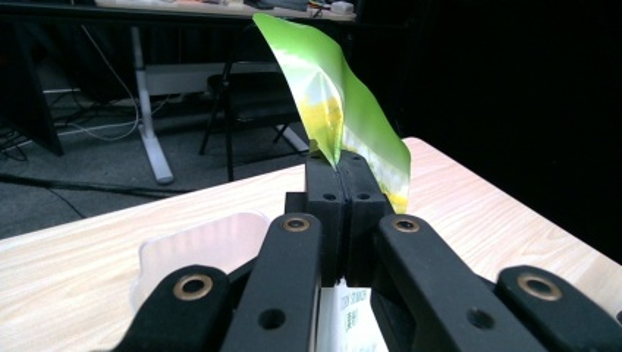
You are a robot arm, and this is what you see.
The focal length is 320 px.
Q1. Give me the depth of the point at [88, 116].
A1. Close to 180.9 centimetres.

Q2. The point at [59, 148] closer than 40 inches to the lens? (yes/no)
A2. No

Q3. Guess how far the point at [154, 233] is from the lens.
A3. I'd say 42.1 centimetres.

